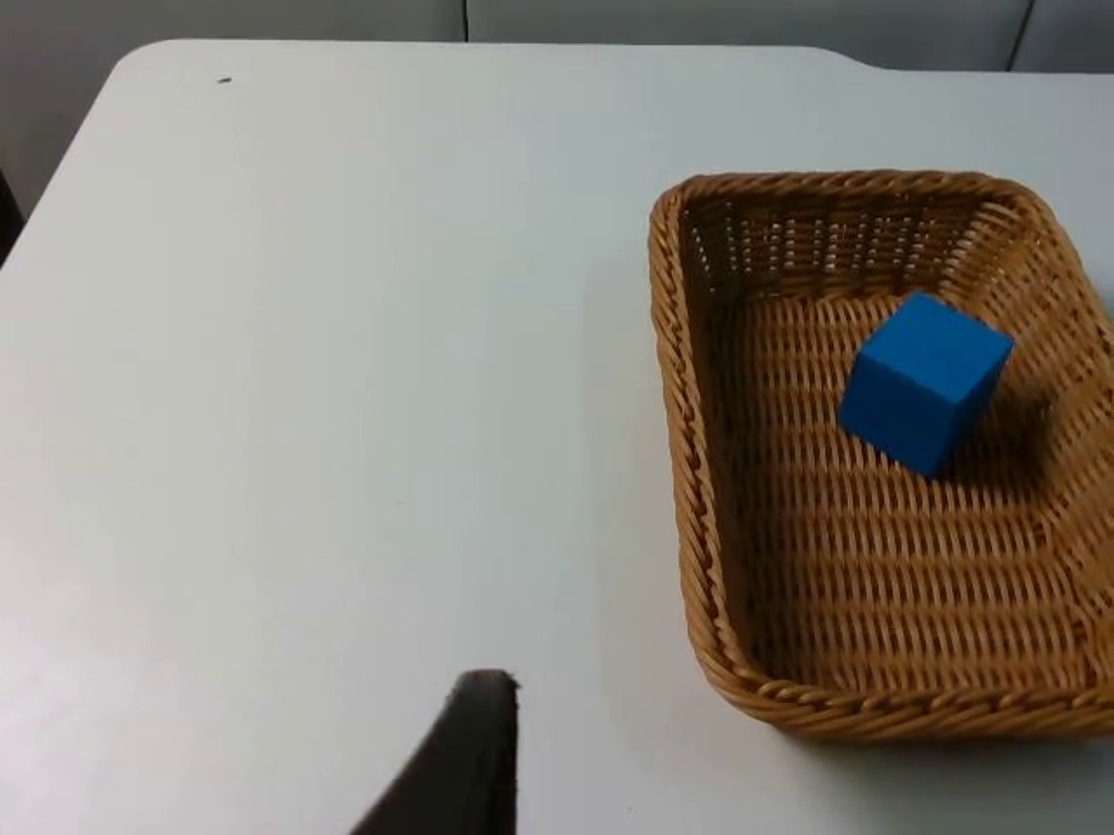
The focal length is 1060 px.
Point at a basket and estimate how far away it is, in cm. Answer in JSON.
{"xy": [872, 601], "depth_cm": 45.8}
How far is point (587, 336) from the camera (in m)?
0.576
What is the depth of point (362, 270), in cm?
61.5
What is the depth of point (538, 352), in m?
0.569
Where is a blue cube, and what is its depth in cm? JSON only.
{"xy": [923, 381], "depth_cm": 46.3}
